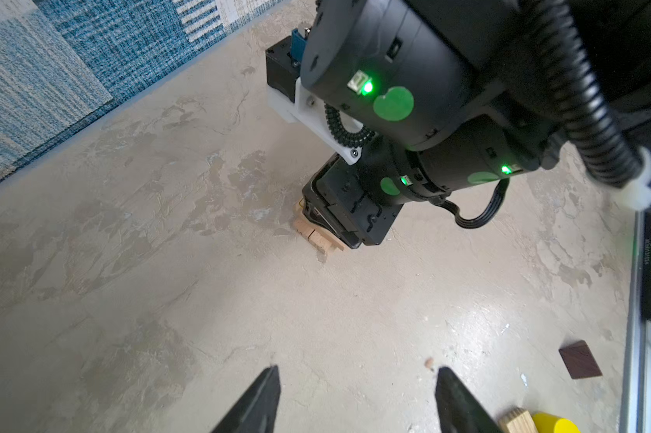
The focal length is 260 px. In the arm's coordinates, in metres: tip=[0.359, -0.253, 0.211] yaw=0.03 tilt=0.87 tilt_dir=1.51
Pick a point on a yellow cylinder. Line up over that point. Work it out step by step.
Yellow cylinder: at (558, 430)
Spot straight below the gripper: (335, 336)
Error right in the picture ≈ 0.213 m
Error up in the picture ≈ -0.078 m
Picture right, in the arm's axes = (cos(yaw), sin(yaw)) = (cos(0.03), sin(0.03)) = (1.000, 0.030)
Picture up, in the arm's axes = (-sin(yaw), cos(yaw)) = (-0.030, 1.000)
Move = error right * picture right + error up * picture up = 0.213 * (1.000, 0.030) + (-0.078) * (-0.030, 1.000) = (0.215, -0.072) m
Target = tip + move = (0.359, -0.253) + (0.215, -0.072) = (0.574, -0.325) m
Distance to move = sqrt(0.215^2 + (-0.072)^2) = 0.227 m
Lined up already (within 0.02 m)? 0.227 >= 0.02, so no
